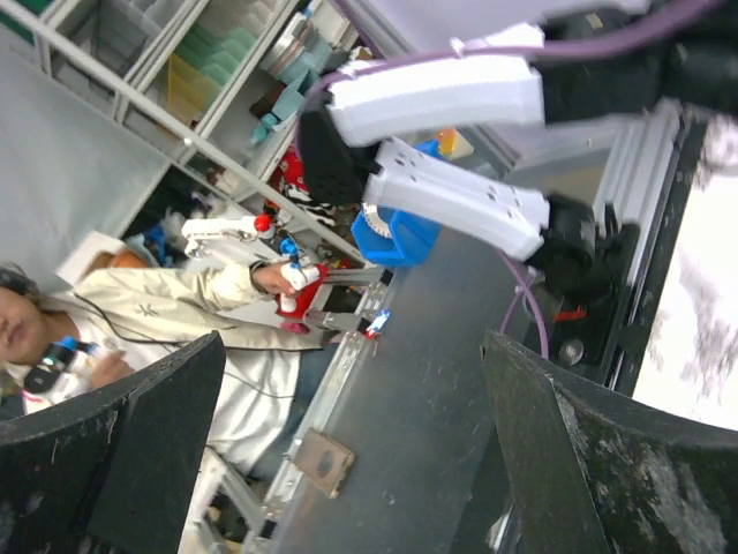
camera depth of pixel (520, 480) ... 114 mm.
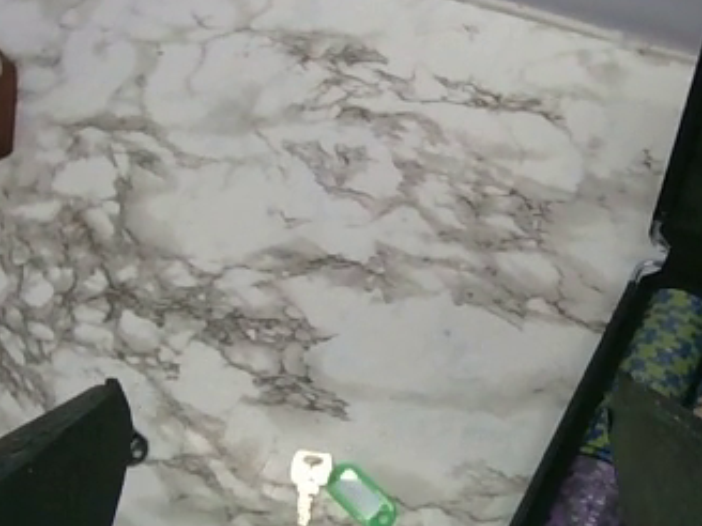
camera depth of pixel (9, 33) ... 760 mm.
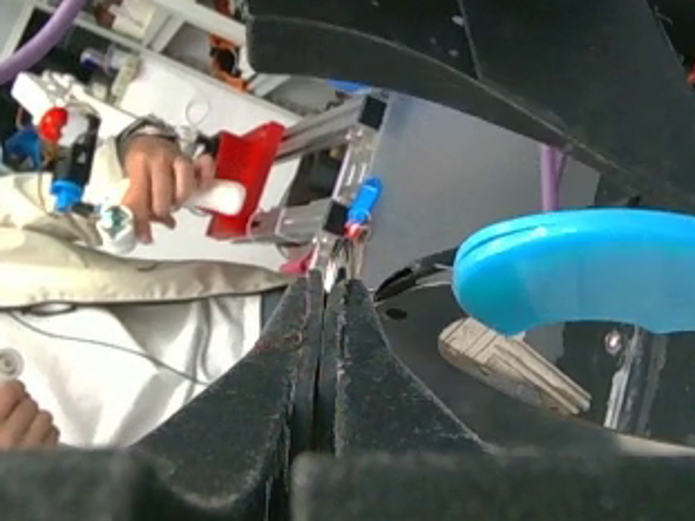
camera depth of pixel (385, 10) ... 206 mm.
